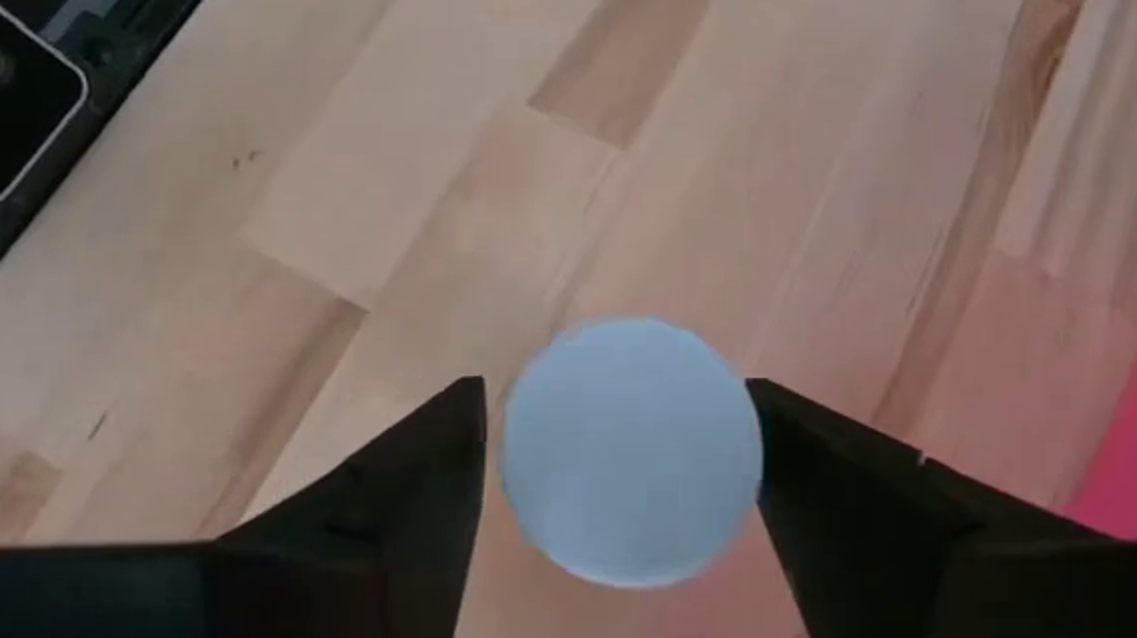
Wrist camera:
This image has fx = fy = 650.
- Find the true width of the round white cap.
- 0.035 meters
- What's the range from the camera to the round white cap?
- 0.087 meters
